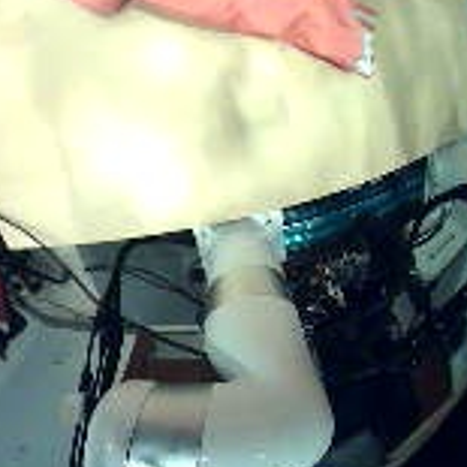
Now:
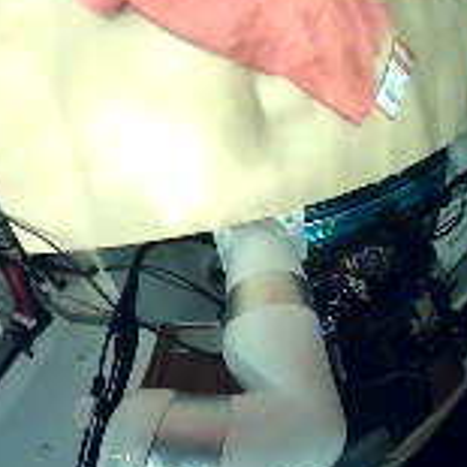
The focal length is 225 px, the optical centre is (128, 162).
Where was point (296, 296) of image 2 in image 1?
[276, 290]
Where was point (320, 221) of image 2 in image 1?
[298, 224]
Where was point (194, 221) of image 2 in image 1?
[176, 218]
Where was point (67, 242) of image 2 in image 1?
[50, 238]
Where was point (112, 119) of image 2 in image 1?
[101, 116]
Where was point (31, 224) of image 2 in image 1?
[16, 218]
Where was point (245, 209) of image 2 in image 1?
[225, 208]
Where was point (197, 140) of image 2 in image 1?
[181, 140]
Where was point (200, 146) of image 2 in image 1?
[184, 145]
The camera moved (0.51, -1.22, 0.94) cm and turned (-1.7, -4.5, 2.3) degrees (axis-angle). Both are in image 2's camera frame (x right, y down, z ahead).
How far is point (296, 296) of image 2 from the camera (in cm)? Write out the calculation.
In image 1: (276, 290)
Lens distortion: too large to triangulate
Estimated depth ≈ 15.2 cm
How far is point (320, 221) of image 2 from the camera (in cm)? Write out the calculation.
In image 1: (298, 224)
Lens distortion: too large to triangulate
Estimated depth ≈ 27.0 cm
